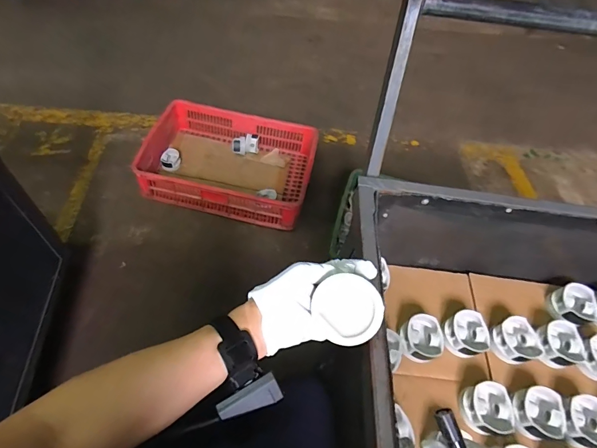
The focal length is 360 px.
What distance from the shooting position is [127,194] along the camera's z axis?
49.74 inches

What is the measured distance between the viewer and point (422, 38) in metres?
1.805

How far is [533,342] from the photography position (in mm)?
708

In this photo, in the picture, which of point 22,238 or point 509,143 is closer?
point 22,238

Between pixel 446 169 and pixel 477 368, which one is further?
pixel 446 169

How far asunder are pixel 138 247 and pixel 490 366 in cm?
104.8

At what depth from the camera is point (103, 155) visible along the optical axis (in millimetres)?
1364

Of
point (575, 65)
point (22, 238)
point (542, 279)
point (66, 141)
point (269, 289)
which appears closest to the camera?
point (269, 289)

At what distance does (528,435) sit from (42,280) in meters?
1.011

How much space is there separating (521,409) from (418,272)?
11.28 inches

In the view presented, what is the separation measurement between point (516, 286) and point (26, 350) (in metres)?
1.075

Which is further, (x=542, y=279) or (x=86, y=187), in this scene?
(x=86, y=187)

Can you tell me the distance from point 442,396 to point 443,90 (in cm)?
157.1

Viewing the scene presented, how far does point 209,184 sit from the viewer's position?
4.220 ft

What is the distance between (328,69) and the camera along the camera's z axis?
246.9 centimetres

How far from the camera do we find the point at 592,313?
0.758 m

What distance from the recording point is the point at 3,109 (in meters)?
1.388

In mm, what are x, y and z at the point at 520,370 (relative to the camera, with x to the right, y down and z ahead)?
(408, 273, 716)

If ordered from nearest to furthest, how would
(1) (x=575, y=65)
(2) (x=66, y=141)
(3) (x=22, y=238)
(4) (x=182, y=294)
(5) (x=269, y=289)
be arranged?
(5) (x=269, y=289) → (3) (x=22, y=238) → (4) (x=182, y=294) → (2) (x=66, y=141) → (1) (x=575, y=65)

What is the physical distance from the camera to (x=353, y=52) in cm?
249.9

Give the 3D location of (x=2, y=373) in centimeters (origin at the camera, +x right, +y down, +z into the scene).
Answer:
(-59.6, 30.2, 67.6)

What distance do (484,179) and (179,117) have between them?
4.437 feet

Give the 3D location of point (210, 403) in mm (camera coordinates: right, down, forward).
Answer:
(-90, 182, 360)
